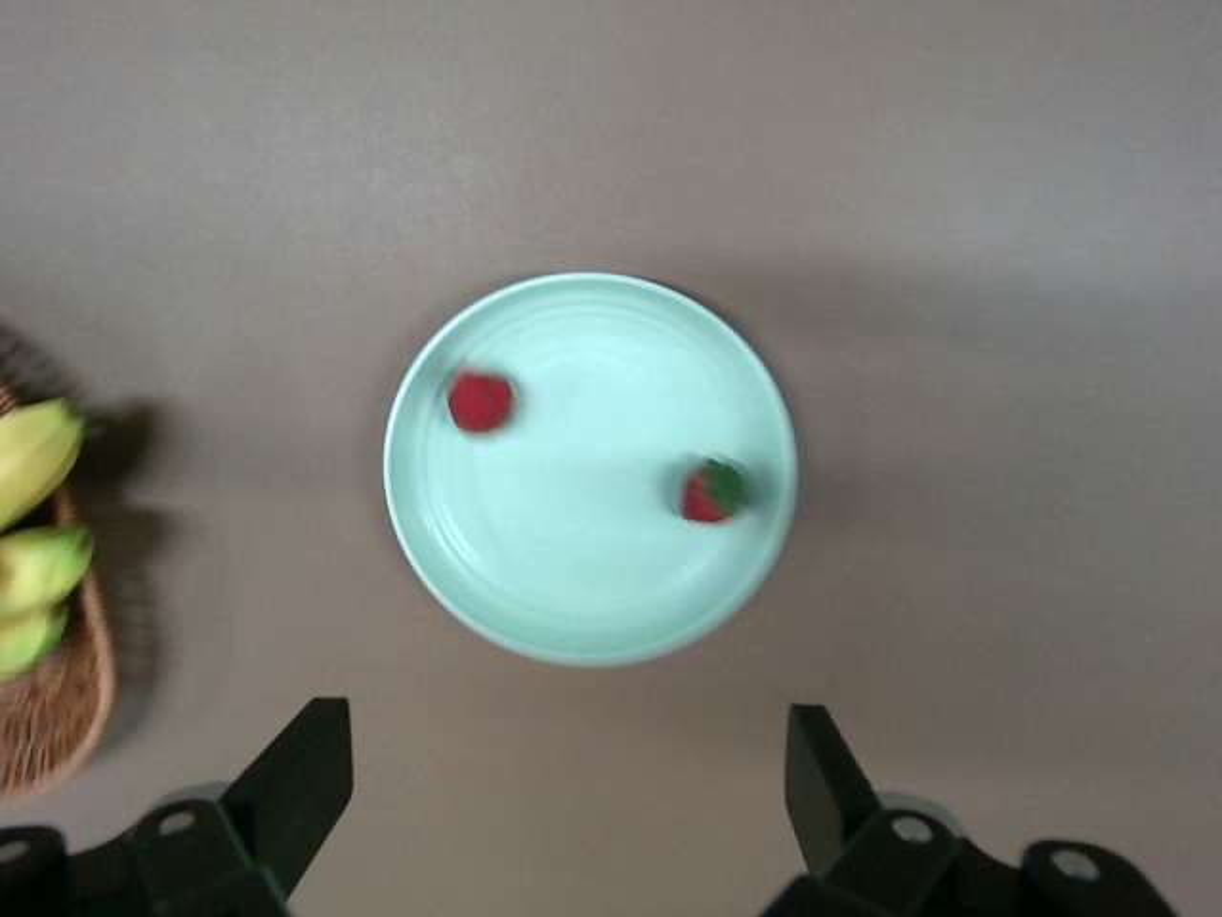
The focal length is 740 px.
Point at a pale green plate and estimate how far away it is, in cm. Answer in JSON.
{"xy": [573, 566], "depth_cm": 39.0}
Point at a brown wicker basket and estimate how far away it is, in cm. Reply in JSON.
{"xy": [60, 688], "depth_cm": 41.0}
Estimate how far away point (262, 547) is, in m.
0.396
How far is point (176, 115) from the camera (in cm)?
33.3
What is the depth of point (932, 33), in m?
0.324
